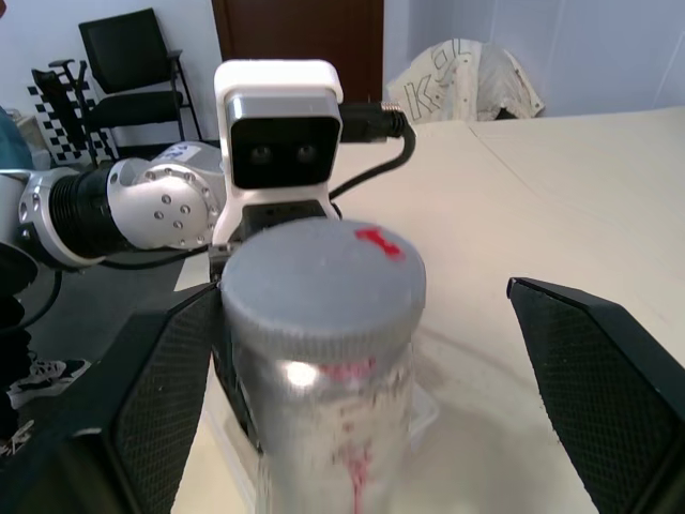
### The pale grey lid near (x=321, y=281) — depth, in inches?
4 in

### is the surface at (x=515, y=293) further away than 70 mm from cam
Yes

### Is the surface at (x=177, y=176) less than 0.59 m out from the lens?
Yes

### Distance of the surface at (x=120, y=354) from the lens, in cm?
6 cm

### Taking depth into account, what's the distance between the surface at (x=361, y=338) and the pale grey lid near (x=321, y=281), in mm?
18 mm

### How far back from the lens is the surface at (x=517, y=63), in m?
1.14 m

